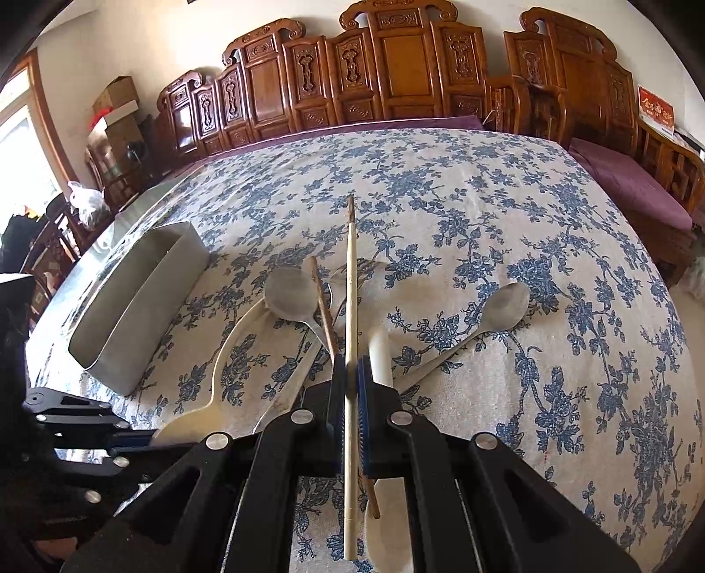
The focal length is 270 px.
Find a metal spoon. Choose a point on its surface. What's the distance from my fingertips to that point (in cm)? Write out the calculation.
Where the fingertips would meet: pixel (353, 372), depth ≈ 12.9 cm
Metal spoon: pixel (290, 289), depth ≈ 22.2 cm
Ahead = object depth − fingertip depth = 22.2 − 12.9 = 9.3 cm
Right of the fingertips ≈ -5.2 cm
Down from the fingertips ≈ -4.3 cm
Straight-line distance = √(ahead² + right² + down²) = √(9.3² + (-5.2)² + (-4.3)²) = 11.5 cm
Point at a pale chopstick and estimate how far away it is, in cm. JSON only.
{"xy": [351, 452], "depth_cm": 10.3}
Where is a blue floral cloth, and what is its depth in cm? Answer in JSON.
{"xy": [566, 399], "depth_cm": 12.4}
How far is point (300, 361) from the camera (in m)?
0.187
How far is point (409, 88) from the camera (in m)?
0.886
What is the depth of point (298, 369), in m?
0.180
